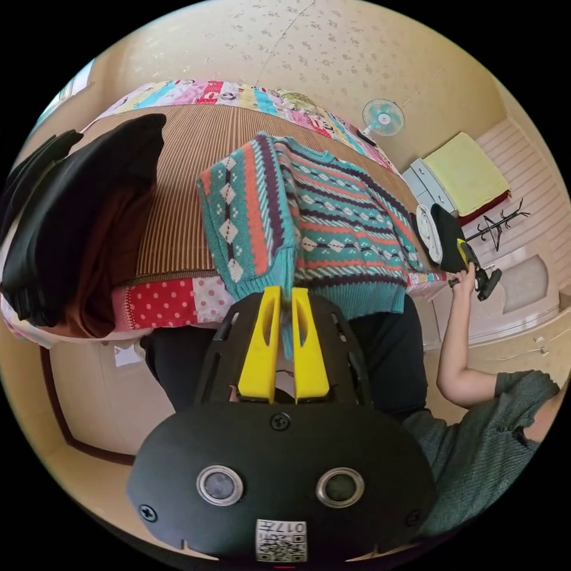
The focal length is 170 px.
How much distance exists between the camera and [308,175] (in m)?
0.503

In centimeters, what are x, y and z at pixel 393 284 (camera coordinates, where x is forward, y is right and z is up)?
(50.5, 35.4, 2.4)

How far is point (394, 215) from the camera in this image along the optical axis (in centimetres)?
60.8

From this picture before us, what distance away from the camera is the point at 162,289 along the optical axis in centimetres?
25.6

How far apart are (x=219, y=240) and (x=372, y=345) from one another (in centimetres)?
57.9

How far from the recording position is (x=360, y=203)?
0.569 m

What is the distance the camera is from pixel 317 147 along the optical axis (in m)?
0.658

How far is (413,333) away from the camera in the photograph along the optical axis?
498 millimetres

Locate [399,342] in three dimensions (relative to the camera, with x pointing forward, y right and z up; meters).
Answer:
(0.499, 0.388, -0.177)

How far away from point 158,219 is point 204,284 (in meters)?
0.185

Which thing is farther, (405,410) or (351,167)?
(351,167)

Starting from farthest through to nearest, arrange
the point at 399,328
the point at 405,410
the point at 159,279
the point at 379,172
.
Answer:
the point at 379,172, the point at 399,328, the point at 405,410, the point at 159,279

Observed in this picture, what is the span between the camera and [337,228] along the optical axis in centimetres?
45.1

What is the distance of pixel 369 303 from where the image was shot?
1.535 ft

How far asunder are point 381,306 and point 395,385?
26.7 cm

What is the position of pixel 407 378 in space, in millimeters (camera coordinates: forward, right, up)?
(424, 390, -285)

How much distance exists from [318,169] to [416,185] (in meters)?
2.471

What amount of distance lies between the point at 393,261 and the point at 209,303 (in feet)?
1.912

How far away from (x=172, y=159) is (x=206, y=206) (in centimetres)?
24.0

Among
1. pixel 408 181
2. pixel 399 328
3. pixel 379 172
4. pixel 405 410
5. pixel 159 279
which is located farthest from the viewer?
pixel 408 181

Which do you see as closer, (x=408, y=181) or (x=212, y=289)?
(x=212, y=289)

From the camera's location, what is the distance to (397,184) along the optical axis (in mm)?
1003

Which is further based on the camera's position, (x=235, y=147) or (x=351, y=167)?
(x=351, y=167)
